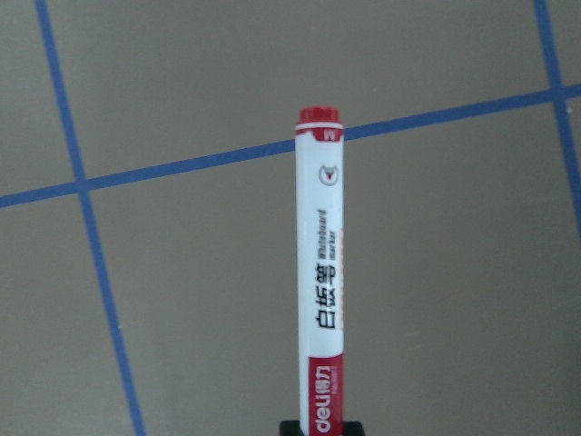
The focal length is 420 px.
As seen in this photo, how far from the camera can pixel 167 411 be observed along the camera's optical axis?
0.375 m

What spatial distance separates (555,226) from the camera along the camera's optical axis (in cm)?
33.2

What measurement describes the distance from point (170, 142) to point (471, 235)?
261mm

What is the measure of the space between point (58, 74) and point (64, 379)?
0.894 feet

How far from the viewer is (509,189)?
0.334m

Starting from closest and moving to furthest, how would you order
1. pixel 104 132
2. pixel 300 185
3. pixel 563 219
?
pixel 300 185
pixel 563 219
pixel 104 132

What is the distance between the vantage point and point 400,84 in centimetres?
33.8

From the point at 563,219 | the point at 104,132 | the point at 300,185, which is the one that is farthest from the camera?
the point at 104,132

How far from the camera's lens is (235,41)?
34.9 centimetres

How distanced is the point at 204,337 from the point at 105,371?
9.8 centimetres

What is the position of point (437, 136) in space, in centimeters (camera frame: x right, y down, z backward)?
(11.7, -6.7, -33.7)

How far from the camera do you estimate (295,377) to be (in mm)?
361

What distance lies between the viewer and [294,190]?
13.92 inches

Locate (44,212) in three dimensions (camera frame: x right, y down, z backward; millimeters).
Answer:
(-220, -7, -375)

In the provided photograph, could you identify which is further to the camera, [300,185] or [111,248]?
[111,248]

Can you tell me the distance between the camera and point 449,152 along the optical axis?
337mm

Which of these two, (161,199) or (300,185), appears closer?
(300,185)

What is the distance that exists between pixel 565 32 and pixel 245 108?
10.09 inches

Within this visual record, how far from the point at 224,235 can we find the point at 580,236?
286 millimetres

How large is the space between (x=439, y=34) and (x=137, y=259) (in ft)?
1.026

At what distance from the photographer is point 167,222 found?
1.197 feet

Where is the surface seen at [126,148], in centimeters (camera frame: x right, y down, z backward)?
(-14.1, -6.2, -36.4)
